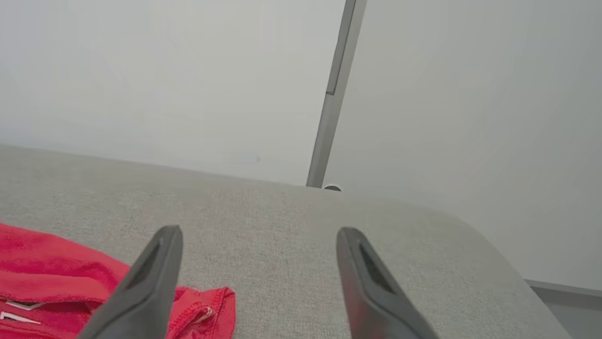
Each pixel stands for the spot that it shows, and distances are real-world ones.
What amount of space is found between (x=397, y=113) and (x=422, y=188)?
18.0 cm

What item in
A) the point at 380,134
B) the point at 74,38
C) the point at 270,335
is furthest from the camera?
the point at 380,134

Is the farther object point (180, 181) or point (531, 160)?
point (531, 160)

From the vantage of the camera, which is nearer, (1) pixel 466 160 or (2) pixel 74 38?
(2) pixel 74 38

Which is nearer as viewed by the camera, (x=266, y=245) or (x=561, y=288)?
(x=266, y=245)

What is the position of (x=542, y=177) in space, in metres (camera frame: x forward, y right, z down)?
(0.841, 0.483, 0.017)

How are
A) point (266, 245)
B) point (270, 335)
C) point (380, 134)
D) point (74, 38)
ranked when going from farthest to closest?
point (380, 134)
point (74, 38)
point (266, 245)
point (270, 335)

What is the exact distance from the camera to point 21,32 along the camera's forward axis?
609 mm

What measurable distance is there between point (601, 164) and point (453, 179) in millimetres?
283

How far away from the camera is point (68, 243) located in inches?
11.47

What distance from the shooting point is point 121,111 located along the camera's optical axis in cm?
68.2

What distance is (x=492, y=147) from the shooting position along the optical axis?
808 mm

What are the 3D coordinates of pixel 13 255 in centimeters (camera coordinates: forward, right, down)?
(27.5, -22.1, 6.7)

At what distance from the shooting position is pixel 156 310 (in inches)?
3.08

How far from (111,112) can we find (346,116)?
1.452 ft

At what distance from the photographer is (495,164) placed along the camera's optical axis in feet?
2.71

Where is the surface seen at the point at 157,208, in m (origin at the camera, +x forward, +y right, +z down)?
(0.391, -0.149, 0.041)

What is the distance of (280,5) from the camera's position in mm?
626

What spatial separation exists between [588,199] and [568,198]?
0.04 meters

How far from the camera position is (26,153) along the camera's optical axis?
45.5 centimetres

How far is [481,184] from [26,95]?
2.962 ft

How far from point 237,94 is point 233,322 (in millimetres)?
481

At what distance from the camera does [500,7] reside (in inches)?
27.05
